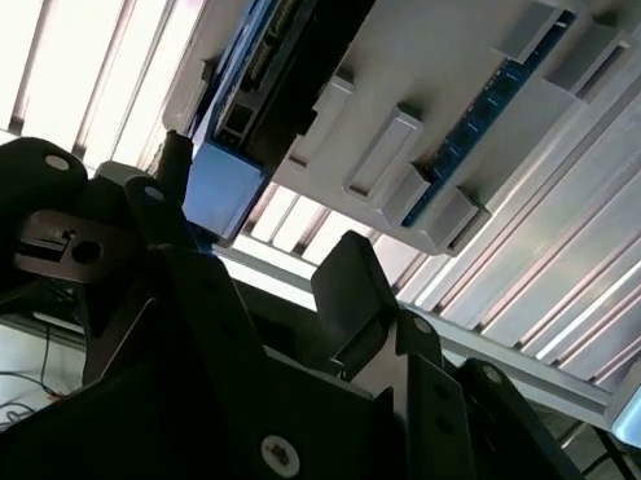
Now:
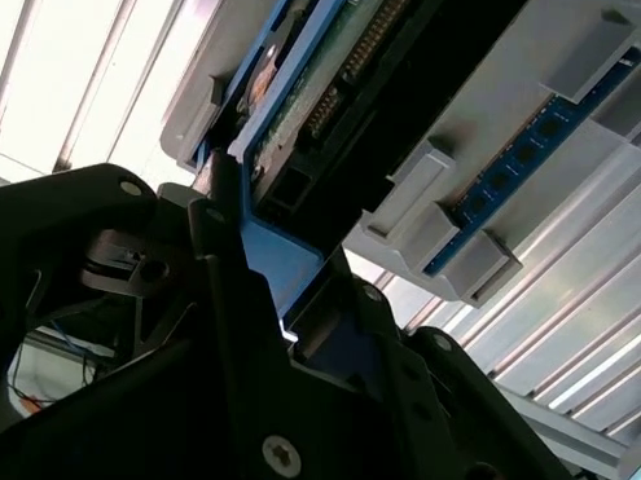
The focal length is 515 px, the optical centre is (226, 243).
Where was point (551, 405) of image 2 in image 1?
[537, 356]
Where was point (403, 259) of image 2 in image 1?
[384, 216]
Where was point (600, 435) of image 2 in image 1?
[587, 384]
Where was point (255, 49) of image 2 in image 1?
[237, 34]
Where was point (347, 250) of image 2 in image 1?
[336, 212]
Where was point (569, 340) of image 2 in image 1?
[549, 290]
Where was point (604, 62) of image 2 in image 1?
[542, 25]
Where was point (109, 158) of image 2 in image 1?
[118, 139]
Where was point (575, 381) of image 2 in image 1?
[560, 330]
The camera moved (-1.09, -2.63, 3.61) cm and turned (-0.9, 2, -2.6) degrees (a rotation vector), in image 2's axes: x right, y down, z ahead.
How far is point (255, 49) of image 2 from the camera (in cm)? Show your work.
In image 1: (237, 34)
Lens distortion: small
Corrected for the turn = (237, 34) rotated by (0.9, -2, 2.6) degrees = (229, 25)
Parallax in x = 229 - 255 = -26 px
Pixels from centre = 229 - 226 = 3 px
Depth = (focal length × move right - pixels from centre × move ahead) / parallax = (515 × (-1.09) - 3 × 3.61) / (-26) = (-561.35 - 10.83) / (-26) = -572.18 / (-26) = 22.0 cm
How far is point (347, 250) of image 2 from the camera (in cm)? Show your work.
In image 1: (336, 212)
Lens distortion: small
Corrected for the turn = (336, 212) rotated by (0.9, -2, 2.6) degrees = (319, 209)
Parallax in y = 209 - 250 = -41 px
Pixels from centre = 209 - 243 = -34 px
Depth = (focal length × move down - pixels from centre × move ahead) / parallax = (515 × (-2.63) - (-34) × 3.61) / (-41) = (-1354.45 - (-122.74)) / (-41) = -1231.71 / (-41) = 30.0 cm
